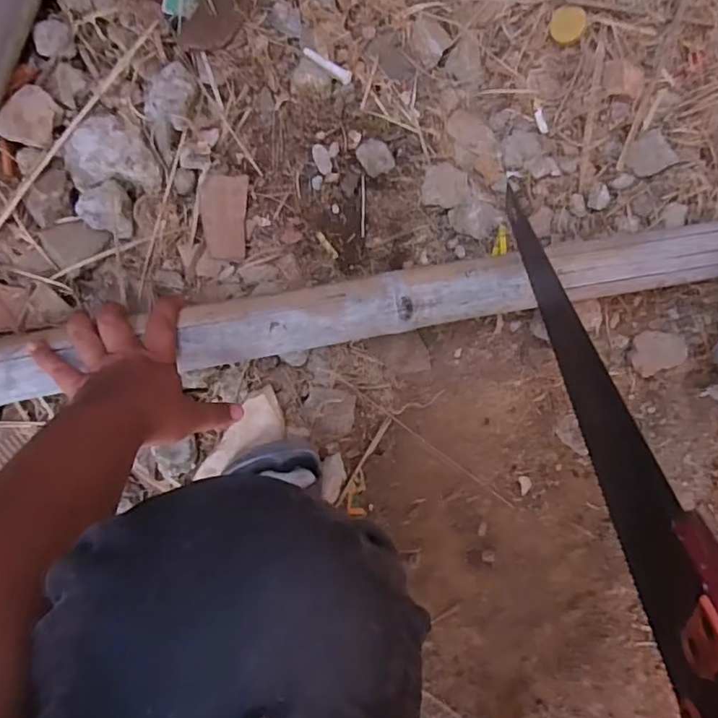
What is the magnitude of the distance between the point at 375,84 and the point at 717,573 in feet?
1.843

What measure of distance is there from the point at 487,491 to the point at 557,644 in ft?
0.623

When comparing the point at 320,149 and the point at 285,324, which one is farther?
the point at 320,149

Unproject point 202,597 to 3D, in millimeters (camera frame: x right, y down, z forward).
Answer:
(-59, 90, 224)

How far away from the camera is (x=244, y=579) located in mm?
225

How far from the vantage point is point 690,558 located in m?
0.298

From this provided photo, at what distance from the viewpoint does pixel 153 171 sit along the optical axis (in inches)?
23.95

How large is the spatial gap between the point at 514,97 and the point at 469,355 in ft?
0.991

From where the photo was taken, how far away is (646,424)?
2.165 ft

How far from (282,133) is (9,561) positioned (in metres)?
0.503

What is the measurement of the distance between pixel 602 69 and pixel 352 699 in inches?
27.09

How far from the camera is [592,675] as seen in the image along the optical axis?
66.7 centimetres

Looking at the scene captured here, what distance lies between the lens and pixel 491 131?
655mm

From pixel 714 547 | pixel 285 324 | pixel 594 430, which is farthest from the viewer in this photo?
pixel 285 324

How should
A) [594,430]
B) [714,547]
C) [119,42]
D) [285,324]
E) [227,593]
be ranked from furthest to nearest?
[119,42] → [285,324] → [594,430] → [714,547] → [227,593]

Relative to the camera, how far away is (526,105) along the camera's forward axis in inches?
25.87

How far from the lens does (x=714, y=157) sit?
0.632 meters

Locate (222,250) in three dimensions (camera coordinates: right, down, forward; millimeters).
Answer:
(-145, -118, 633)

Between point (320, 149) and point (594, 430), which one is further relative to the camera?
point (320, 149)

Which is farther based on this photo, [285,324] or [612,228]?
[612,228]

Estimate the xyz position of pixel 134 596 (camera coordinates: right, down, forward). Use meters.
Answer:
(-0.086, 0.092, 0.230)

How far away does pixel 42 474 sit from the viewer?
34.4 cm

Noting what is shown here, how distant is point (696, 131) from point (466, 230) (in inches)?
11.22
